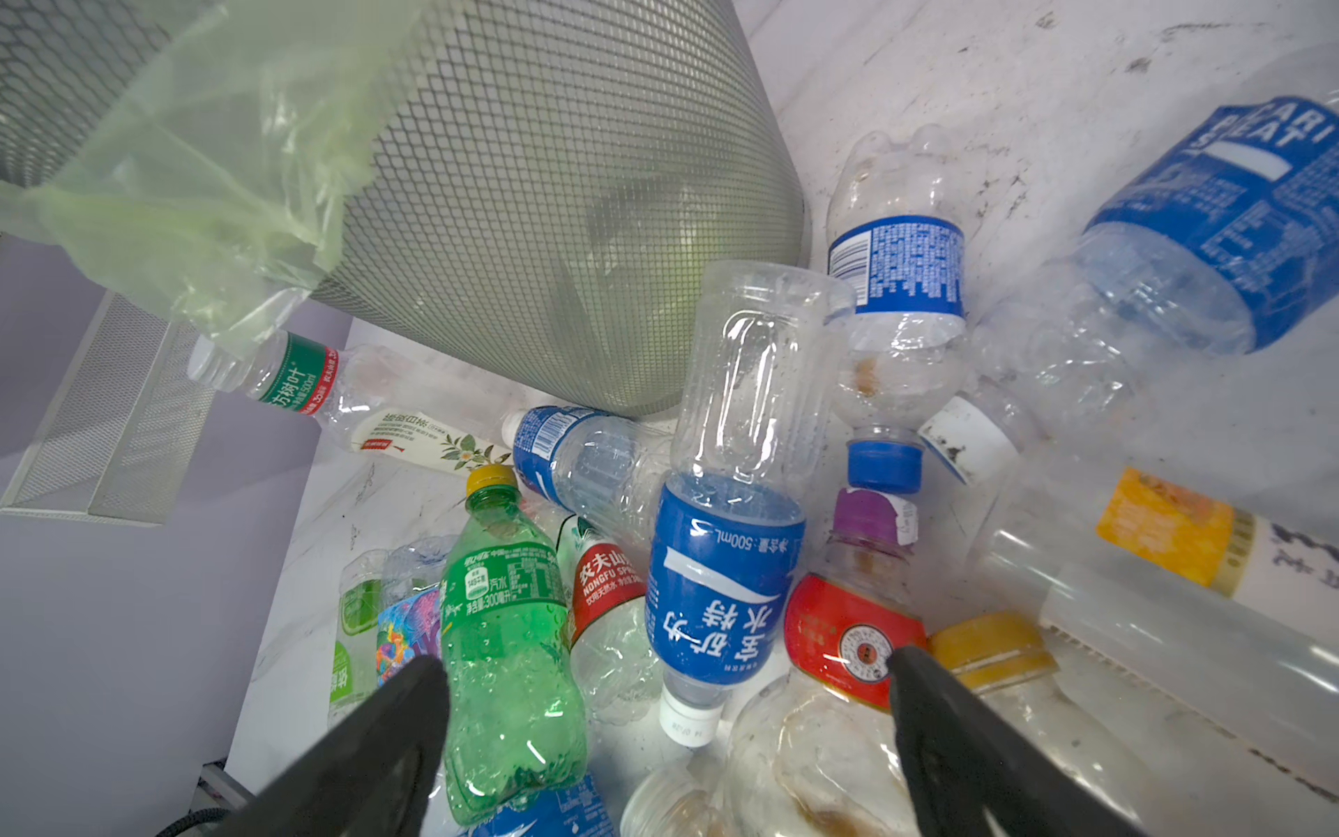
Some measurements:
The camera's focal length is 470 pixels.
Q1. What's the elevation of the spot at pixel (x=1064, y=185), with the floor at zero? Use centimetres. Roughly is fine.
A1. Roughly 0 centimeters.

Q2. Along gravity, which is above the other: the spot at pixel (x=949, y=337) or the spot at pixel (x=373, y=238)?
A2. The spot at pixel (x=373, y=238).

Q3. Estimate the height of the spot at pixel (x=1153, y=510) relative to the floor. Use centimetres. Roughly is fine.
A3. Roughly 5 centimeters.

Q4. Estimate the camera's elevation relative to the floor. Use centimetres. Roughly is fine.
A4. Roughly 25 centimeters.

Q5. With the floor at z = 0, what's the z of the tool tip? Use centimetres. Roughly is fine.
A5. Roughly 16 centimeters.

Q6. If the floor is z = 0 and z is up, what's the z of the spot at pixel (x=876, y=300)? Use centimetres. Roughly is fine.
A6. Roughly 5 centimeters.

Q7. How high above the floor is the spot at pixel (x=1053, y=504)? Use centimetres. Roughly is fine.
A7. Roughly 5 centimeters.

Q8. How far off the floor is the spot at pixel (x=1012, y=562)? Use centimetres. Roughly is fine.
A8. Roughly 5 centimeters.

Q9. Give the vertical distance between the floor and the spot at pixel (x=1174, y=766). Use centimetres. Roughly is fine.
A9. Roughly 0 centimeters.

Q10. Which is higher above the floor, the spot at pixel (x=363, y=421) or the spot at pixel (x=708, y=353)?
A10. The spot at pixel (x=363, y=421).

